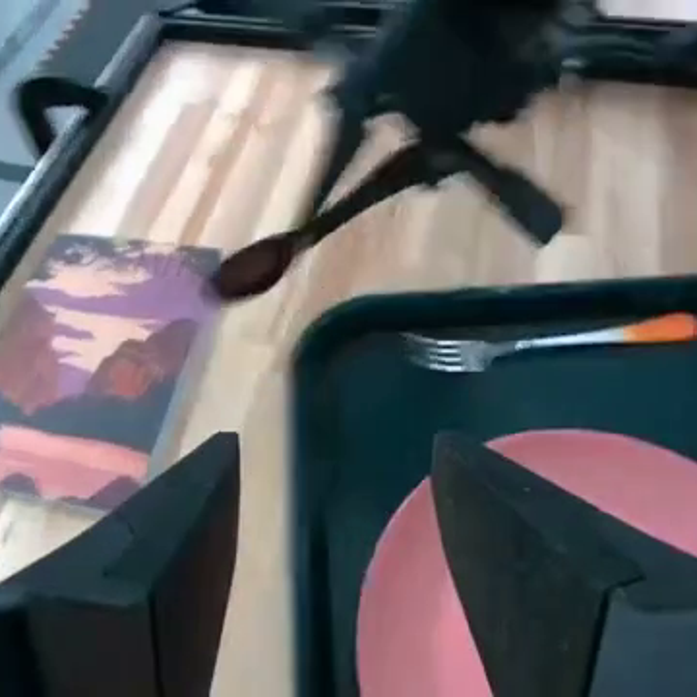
Is the gripper going to be short of the fork at 440,355 even after moving 68 centimeters in the direction it points?
no
Do you need to move left to be aligned with the fork at 440,355?
no
